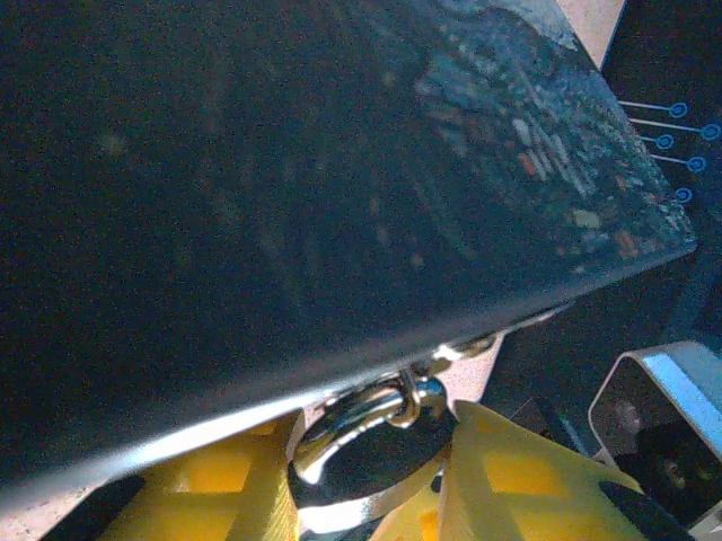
(1) Camera-to-point (x=568, y=391) range?
Solution: 0.609 meters, roughly.
(2) How far back from the lens is point (x=622, y=73)?
Solution: Its depth is about 0.543 meters.
(3) How much further from the camera does point (x=650, y=298) appear to be than point (x=181, y=489)?
Solution: About 0.480 meters further away.
(4) Point (x=637, y=472) and point (x=681, y=158): which one is nearer to the camera?
Solution: Should be point (x=637, y=472).
(5) Work out how far point (x=700, y=206) is from the camera's viewpoint.
Solution: The camera is 0.506 meters from point (x=700, y=206).
